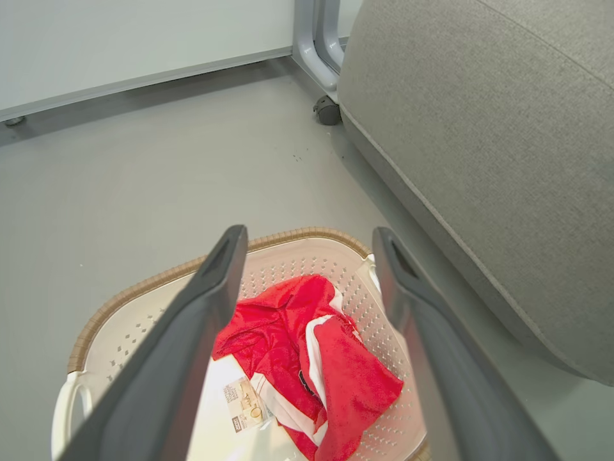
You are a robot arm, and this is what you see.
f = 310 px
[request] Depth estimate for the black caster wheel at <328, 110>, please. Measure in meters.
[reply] 0.643 meters
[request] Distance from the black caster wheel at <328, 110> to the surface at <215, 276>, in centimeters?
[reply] 62.4 centimeters
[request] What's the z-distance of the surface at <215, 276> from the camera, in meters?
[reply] 0.081 meters
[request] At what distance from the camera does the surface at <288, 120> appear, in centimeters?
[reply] 66.3 centimeters
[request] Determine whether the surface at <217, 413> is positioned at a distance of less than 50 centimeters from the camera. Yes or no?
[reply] yes
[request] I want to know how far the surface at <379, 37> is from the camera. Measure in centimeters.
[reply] 40.0 centimeters
